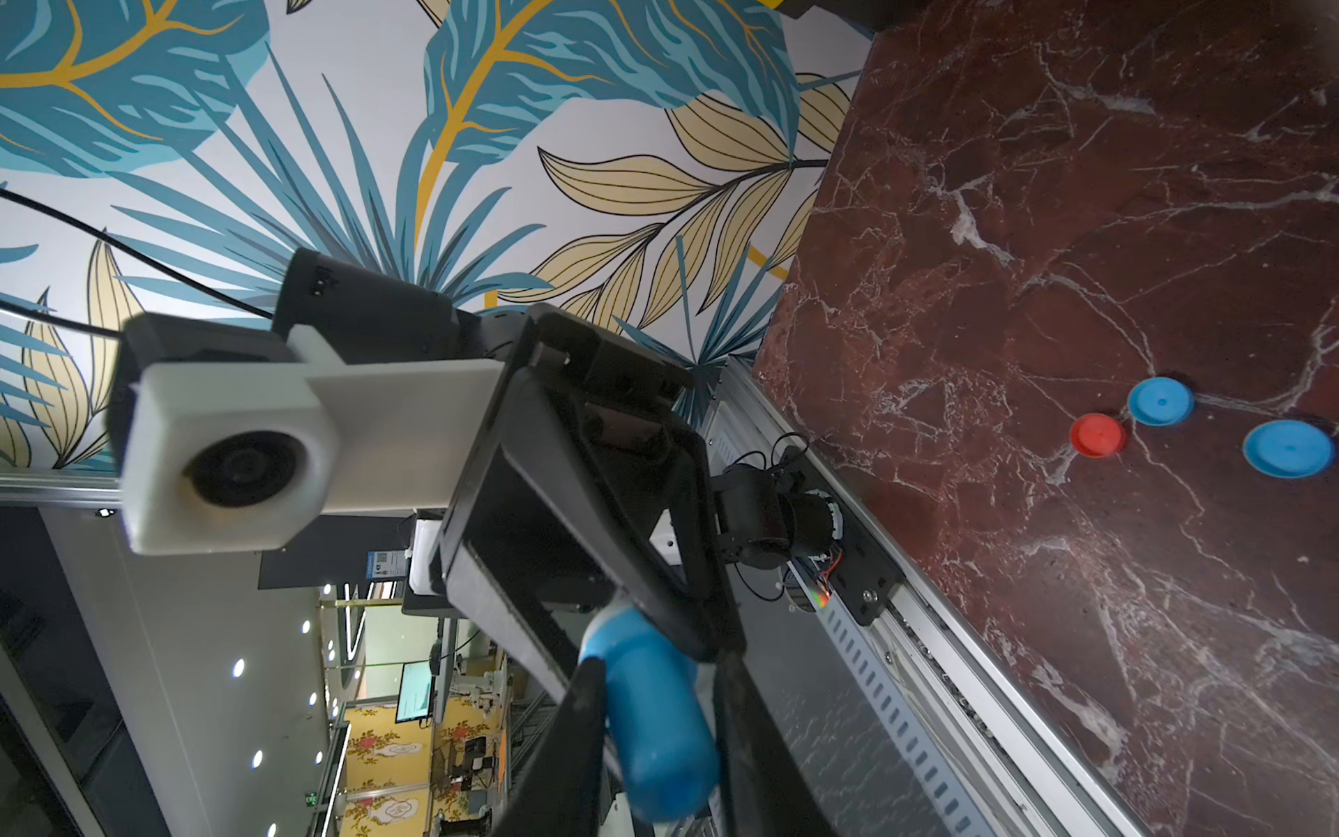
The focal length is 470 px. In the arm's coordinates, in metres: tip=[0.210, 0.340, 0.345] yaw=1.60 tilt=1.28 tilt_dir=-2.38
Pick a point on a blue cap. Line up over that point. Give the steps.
Blue cap: at (1160, 402)
Spot straight below the gripper: (1314, 631)
Gap right in the image ≈ -0.024 m
Gap up in the image ≈ 0.114 m
Image right, in the arm's axes = (cos(yaw), sin(yaw)) = (cos(1.60), sin(1.60)) = (-0.029, 1.000)
Image up, in the arm's axes = (-sin(yaw), cos(yaw)) = (-1.000, -0.029)
Move = gap right · image right + gap up · image up = -0.024 · (-0.029, 1.000) + 0.114 · (-1.000, -0.029) = (-0.113, -0.027) m
New position = tip + move = (0.210, 0.340) + (-0.113, -0.027) = (0.097, 0.313) m
Distance to move = √((-0.113)² + (-0.027)²) = 0.116 m
Lined up before the move (within 0.02 m)? 0.116 ≥ 0.02, so no
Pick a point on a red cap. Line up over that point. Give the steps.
Red cap: at (1095, 434)
Spot straight below the gripper: (1314, 631)
Gap right in the image ≈ -0.058 m
Gap up in the image ≈ 0.105 m
Image right, in the arm's axes = (cos(yaw), sin(yaw)) = (cos(1.60), sin(1.60)) = (-0.029, 1.000)
Image up, in the arm's axes = (-sin(yaw), cos(yaw)) = (-1.000, -0.029)
Move = gap right · image right + gap up · image up = -0.058 · (-0.029, 1.000) + 0.105 · (-1.000, -0.029) = (-0.103, -0.061) m
New position = tip + move = (0.210, 0.340) + (-0.103, -0.061) = (0.107, 0.279) m
Distance to move = √((-0.103)² + (-0.061)²) = 0.120 m
Lined up before the move (within 0.02 m)? 0.120 ≥ 0.02, so no
